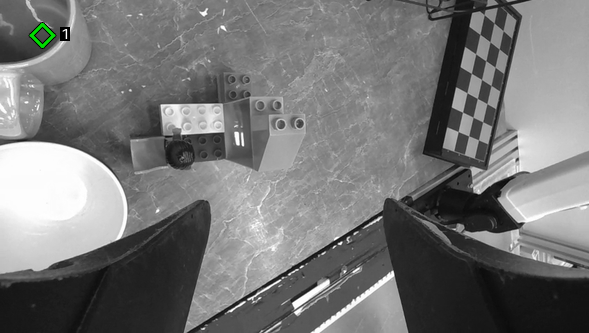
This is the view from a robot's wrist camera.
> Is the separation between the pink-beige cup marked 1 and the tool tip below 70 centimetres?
yes
